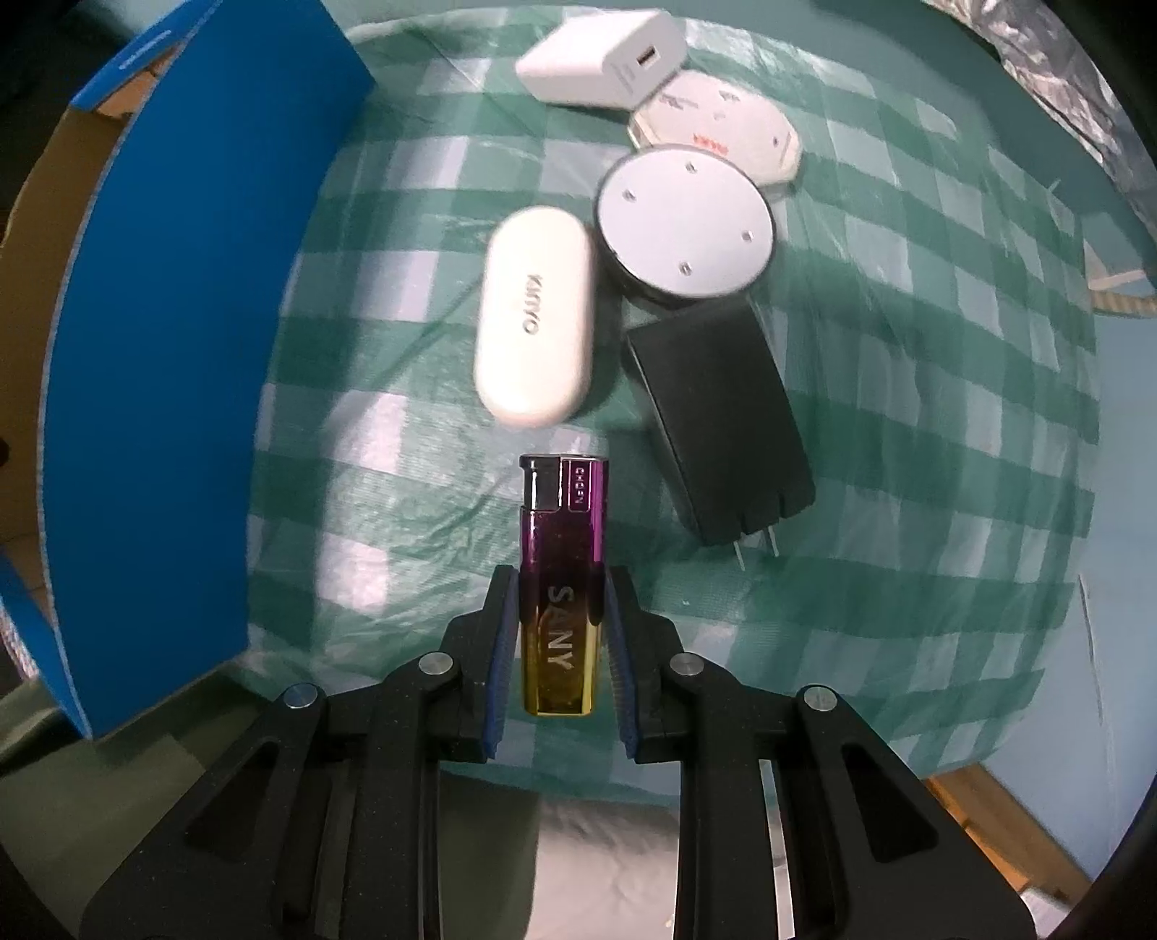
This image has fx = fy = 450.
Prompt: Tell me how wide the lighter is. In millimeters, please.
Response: 21mm

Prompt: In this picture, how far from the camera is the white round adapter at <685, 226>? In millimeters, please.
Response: 121mm

